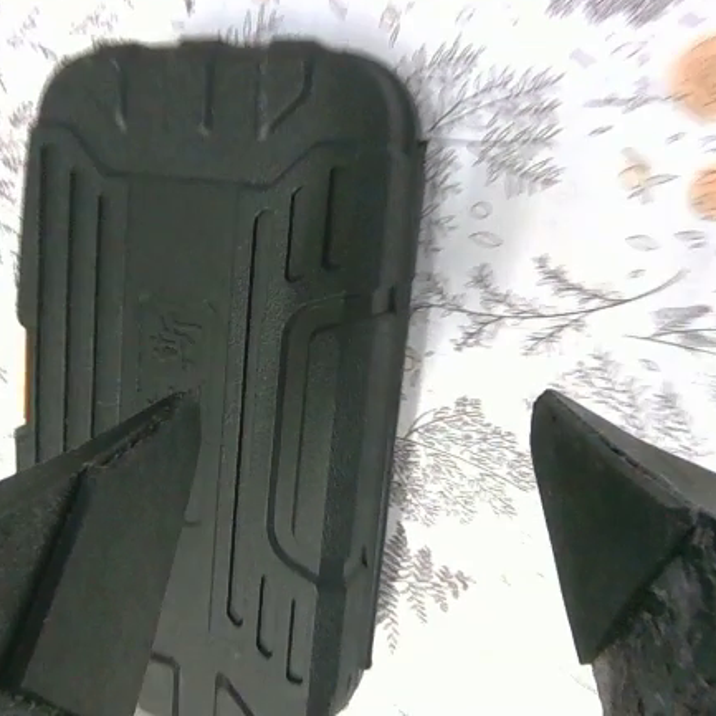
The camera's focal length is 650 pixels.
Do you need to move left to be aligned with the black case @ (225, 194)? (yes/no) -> yes
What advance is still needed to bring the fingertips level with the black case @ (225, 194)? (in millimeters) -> 82 mm
